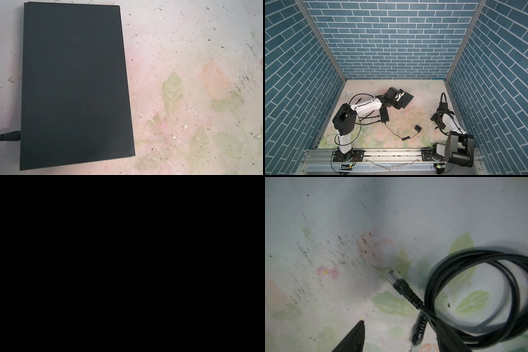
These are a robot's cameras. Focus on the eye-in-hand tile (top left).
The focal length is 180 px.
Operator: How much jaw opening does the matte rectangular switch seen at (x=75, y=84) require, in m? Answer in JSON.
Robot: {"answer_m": 0.101}
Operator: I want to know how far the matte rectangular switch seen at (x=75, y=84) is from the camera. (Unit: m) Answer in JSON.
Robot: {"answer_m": 0.175}
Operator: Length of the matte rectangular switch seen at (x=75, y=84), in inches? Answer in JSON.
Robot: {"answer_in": 6.1}
